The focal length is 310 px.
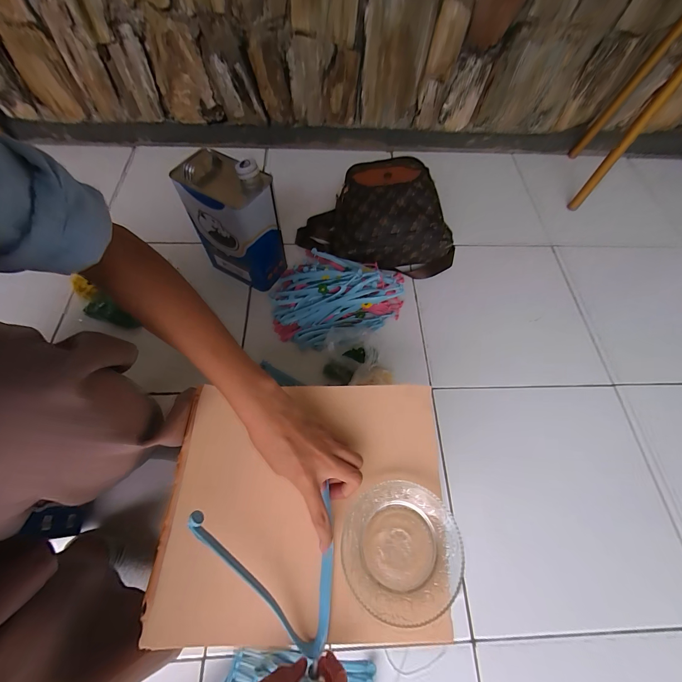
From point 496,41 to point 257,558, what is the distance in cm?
111.5

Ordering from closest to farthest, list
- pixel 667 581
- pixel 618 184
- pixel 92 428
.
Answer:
pixel 92 428
pixel 667 581
pixel 618 184

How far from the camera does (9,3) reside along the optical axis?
26.03 inches

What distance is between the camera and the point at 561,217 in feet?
3.766

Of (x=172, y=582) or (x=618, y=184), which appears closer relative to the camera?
(x=172, y=582)

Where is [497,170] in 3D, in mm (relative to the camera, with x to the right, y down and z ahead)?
(525, -572, 1046)

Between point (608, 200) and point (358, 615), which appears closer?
point (358, 615)

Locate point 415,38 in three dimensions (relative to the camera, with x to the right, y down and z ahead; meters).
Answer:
(0.167, -0.673, 0.693)

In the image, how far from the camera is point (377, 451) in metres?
0.344

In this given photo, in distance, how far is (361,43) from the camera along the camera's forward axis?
74.0cm

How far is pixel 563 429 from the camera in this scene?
67.1 centimetres

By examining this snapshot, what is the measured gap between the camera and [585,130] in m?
0.919

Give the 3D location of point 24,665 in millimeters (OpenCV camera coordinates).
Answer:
(-209, 214, 206)

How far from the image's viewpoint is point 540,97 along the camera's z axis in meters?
0.862

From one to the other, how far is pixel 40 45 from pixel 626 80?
1448 millimetres

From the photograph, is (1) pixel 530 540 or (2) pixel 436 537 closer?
(2) pixel 436 537

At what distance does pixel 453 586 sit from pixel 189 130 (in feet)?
3.793

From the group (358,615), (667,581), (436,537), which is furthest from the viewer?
(667,581)

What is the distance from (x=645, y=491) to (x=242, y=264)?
914 mm

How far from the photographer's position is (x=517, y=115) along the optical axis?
88.9 cm

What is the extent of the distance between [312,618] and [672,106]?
149.3 cm

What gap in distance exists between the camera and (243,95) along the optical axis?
819mm

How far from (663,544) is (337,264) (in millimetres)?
799
